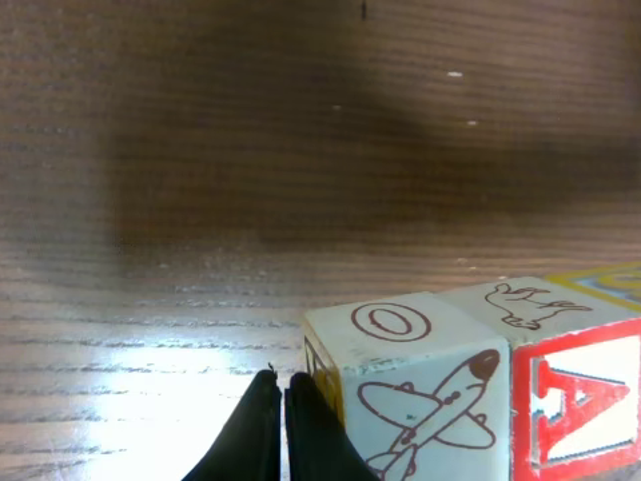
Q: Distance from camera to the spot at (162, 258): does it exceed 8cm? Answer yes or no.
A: yes
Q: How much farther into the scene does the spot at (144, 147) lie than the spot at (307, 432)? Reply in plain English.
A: It's 5.8cm farther away.
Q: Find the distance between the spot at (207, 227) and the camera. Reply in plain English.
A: Its depth is about 13.3cm.
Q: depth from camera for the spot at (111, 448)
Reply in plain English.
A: That's 13.2cm.
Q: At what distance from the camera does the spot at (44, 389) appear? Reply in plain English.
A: It's about 12.4cm away.
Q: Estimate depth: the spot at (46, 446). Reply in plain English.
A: Looks like 12.6cm.
